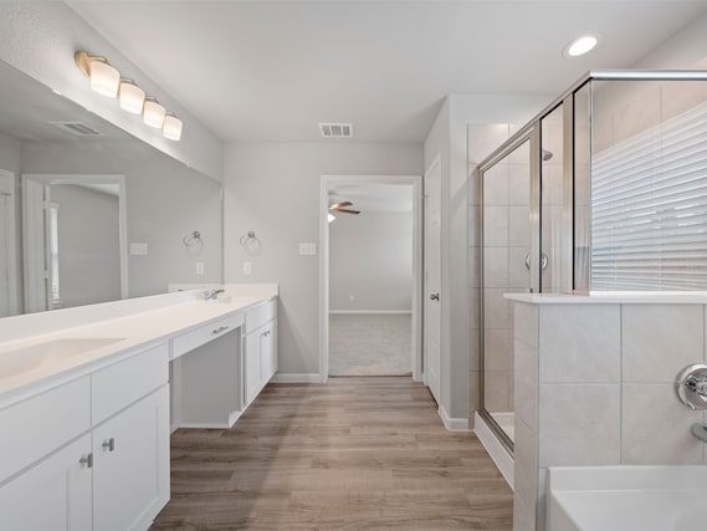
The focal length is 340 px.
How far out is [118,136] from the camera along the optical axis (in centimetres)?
199

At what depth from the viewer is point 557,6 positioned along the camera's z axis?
1529mm

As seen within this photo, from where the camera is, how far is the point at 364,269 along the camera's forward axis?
26.0 feet

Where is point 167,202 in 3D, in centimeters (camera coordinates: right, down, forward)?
(-136, -47, 253)

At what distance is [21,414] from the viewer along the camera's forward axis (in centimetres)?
92

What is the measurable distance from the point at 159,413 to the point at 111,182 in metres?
1.32

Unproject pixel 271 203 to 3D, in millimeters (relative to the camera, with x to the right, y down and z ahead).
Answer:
(-795, -609, 3334)

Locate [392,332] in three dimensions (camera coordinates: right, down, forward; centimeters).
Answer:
(67, 114, 569)

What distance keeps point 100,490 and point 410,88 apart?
2580 millimetres

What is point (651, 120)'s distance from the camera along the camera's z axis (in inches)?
54.6

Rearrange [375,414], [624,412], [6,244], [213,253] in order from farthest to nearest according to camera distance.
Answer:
[213,253], [375,414], [6,244], [624,412]

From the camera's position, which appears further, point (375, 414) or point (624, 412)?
point (375, 414)

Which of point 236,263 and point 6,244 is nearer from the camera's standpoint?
point 6,244

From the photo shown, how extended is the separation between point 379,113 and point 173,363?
241 cm

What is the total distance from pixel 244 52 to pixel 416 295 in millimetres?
2387

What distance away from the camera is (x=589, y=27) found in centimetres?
167

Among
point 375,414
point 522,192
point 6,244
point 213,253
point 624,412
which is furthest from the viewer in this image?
point 213,253

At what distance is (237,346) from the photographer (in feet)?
8.09

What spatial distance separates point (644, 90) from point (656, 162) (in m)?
0.31

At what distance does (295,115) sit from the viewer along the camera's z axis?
271 centimetres

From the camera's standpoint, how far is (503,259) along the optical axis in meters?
2.22

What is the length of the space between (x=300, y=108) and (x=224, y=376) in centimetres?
207

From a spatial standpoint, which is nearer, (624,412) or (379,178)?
(624,412)
